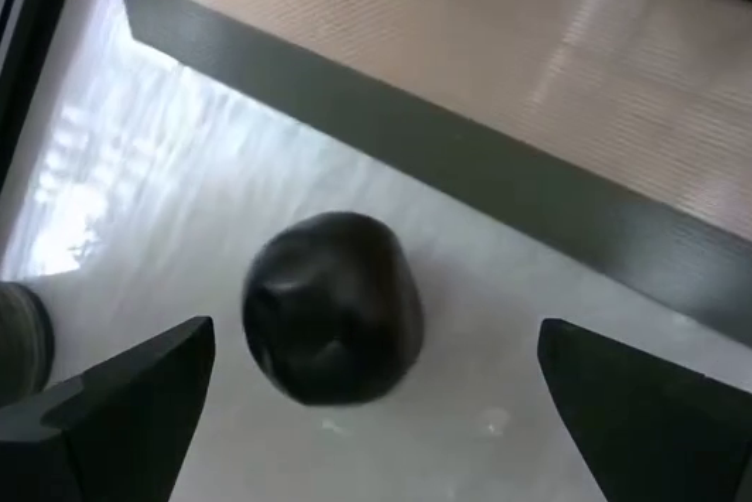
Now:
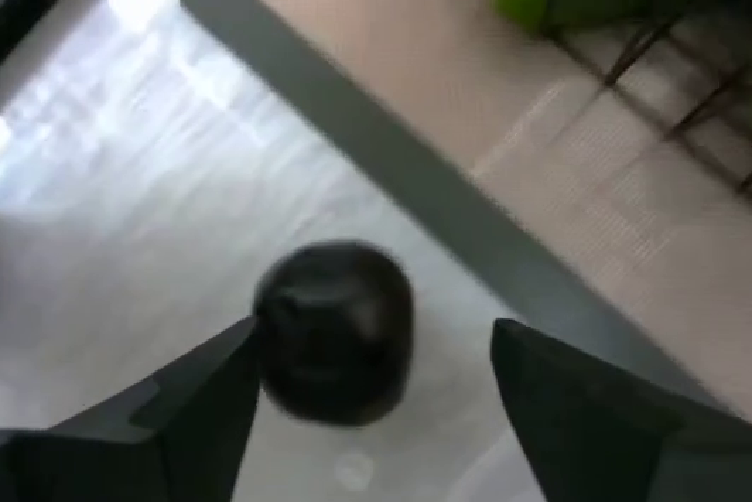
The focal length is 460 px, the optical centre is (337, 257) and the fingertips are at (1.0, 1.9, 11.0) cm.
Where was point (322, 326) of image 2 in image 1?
[302, 312]
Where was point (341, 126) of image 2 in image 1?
[305, 103]
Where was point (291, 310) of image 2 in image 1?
[267, 301]
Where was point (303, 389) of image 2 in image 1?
[304, 378]
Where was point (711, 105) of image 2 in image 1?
out of view
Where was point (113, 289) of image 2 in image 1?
[153, 319]
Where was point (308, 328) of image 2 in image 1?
[288, 317]
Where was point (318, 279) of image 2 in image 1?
[292, 263]
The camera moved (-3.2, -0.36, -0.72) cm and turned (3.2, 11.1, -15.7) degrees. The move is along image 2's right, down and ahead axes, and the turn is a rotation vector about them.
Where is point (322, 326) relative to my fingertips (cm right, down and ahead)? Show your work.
Same point in image 1: (302, 312)
Lens distortion: small
Without the rotation = (302, 312) rotated by (-3.2, -11.1, 15.7) degrees = (192, 316)
Disparity in x = 192 - 322 = -130 px
Pixels from centre = 192 - 337 = -145 px
Depth = (focal length × move right - pixels from centre × move ahead) / disparity = (460 × (-3.2) - (-145) × (-0.72)) / (-130) = (-1472 - 104.4) / (-130) = -1576.4 / (-130) = 12.1 cm
Right of the camera = (x - centre x) × depth / focal length = (322 - 337) × 12.1 / 460 = -0.4 cm
Down from the camera = (y - centre y) × depth / focal length = (326 - 257) × 12.1 / 460 = 1.8 cm
From the fingertips = (right, down, depth) - fingertips = (-0.4, 1.8, 12.1) - (1.0, 1.9, 11.0) = (-1.4, -0.1, 1.1) cm
Would the fingertips close on that exact spot? maybe
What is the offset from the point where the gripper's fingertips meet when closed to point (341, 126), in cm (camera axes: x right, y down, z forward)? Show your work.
Same point in image 1: (305, 103)
Lens distortion: small
Without the rotation = (305, 103) rotated by (-3.2, -11.1, 15.7) degrees = (256, 112)
Disparity in x = 256 - 341 = -85 px
Pixels from centre = 256 - 337 = -81 px
Depth = (focal length × move right - pixels from centre × move ahead) / disparity = (460 × (-3.2) - (-81) × (-0.72)) / (-85) = (-1472 - 58.32) / (-85) = -1530.32 / (-85) = 18.0 cm
Right of the camera = (x - centre x) × depth / focal length = (341 - 337) × 18.0 / 460 = 0.2 cm
Down from the camera = (y - centre y) × depth / focal length = (126 - 257) × 18.0 / 460 = -5.1 cm
From the fingertips = (right, down, depth) - fingertips = (0.2, -5.1, 18.0) - (1.0, 1.9, 11.0) = (-0.8, -7.0, 7.0) cm
Would the fingertips close on that exact spot? no
